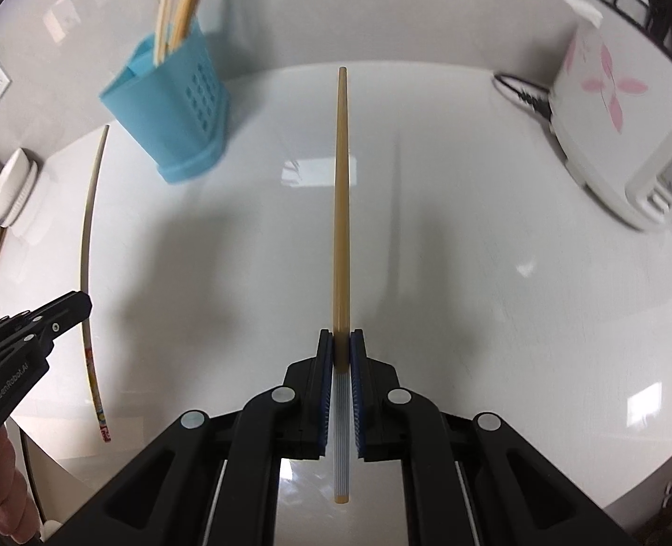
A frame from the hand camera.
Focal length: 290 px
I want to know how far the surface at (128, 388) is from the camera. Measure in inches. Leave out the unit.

7.8

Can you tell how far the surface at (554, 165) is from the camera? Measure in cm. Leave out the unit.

23.5

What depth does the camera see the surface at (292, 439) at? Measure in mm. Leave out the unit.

68

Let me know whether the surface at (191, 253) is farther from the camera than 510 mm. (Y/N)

N.

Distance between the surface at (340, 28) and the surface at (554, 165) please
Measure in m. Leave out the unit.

0.296

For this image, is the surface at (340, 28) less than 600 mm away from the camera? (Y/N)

Y.

